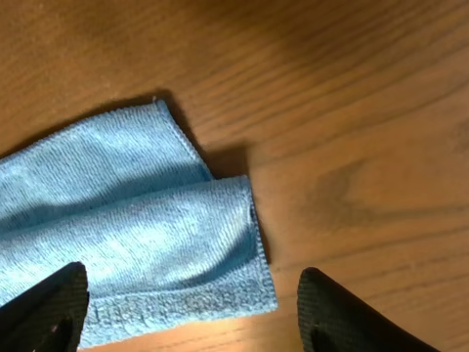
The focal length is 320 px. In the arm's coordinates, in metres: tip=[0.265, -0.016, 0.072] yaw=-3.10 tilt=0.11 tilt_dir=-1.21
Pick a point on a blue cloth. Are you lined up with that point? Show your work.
Blue cloth: at (106, 198)
Going straight down, the gripper lands at: (196, 205)
Error right in the picture ≈ -0.050 m
Error up in the picture ≈ -0.005 m, ignoring height (the point only appears above the landing spot because of the viewpoint)
Picture right, in the arm's axes = (cos(yaw), sin(yaw)) = (cos(-3.10), sin(-3.10)) = (-0.999, -0.042)
Picture up, in the arm's axes = (-sin(yaw), cos(yaw)) = (0.042, -0.999)
Move = error right × picture right + error up × picture up = -0.050 × (-0.999, -0.042) + (-0.005) × (0.042, -0.999) = (0.050, 0.007) m
New position = tip + move = (0.265, -0.016) + (0.050, 0.007) = (0.315, -0.009) m
Length of the move = √(0.050² + 0.007²) = 0.050 m
Lined up (within 0.02 m)? 0.050 ≥ 0.02, so no
